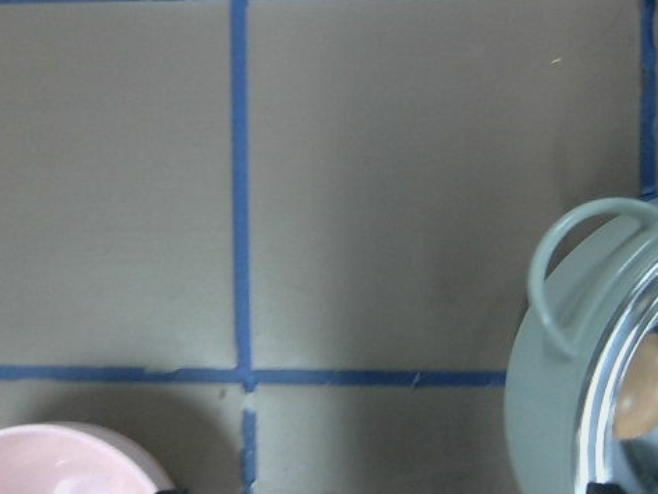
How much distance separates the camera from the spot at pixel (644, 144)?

38.5 centimeters

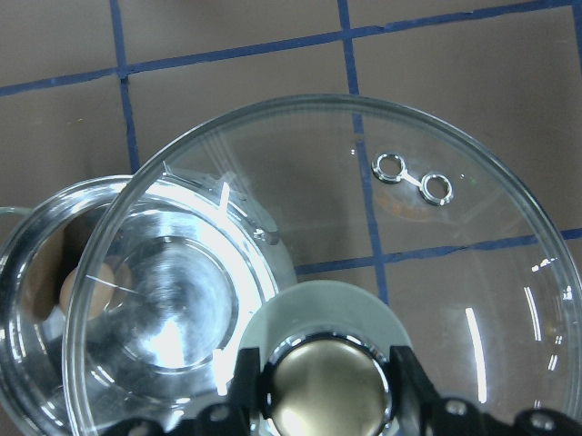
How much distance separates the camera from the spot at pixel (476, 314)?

43.7 centimeters

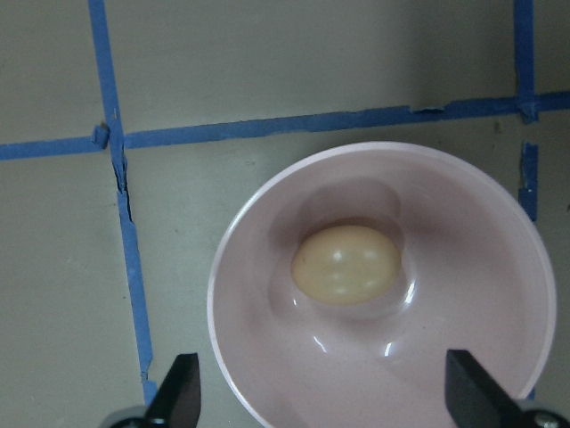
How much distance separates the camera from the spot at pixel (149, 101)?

24.6 centimeters

